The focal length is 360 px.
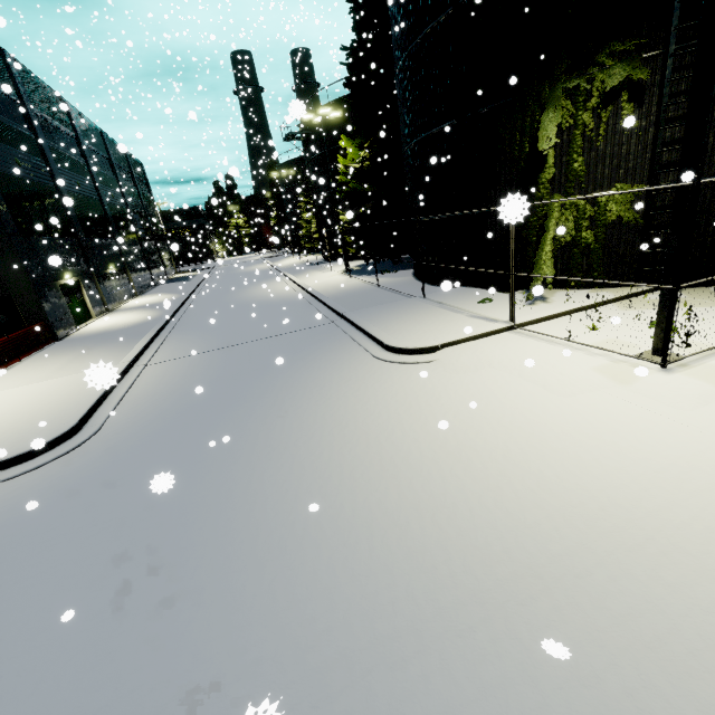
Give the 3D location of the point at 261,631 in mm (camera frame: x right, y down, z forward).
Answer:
(-891, 2559, 3336)

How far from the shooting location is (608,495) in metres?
4.17

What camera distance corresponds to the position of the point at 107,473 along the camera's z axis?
6262 millimetres

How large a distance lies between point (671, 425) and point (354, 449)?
4.66 metres

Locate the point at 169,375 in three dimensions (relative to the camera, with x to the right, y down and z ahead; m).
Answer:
(-5.62, 0.55, 10.66)

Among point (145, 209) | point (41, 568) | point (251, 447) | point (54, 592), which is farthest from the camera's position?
point (145, 209)

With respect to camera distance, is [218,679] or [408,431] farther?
[408,431]

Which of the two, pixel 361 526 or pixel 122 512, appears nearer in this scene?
pixel 361 526

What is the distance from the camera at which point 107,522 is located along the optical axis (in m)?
5.07

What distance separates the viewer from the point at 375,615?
3.32 m

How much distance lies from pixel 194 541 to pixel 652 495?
548 centimetres

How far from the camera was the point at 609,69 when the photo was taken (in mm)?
9398

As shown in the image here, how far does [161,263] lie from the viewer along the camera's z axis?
46000 mm

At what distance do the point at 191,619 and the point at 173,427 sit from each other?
4.66 m

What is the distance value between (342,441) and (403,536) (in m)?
2.21

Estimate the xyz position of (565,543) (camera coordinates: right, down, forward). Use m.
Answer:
(2.15, 1.92, 3.69)

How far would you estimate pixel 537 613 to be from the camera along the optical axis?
10.2 ft

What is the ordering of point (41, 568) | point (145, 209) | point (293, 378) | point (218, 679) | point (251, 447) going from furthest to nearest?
point (145, 209)
point (293, 378)
point (251, 447)
point (41, 568)
point (218, 679)

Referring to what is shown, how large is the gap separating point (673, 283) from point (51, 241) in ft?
89.1

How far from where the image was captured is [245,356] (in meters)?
11.2

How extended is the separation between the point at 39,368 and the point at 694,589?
1853cm

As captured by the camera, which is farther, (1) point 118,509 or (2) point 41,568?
(1) point 118,509

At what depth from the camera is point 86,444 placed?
7.41m
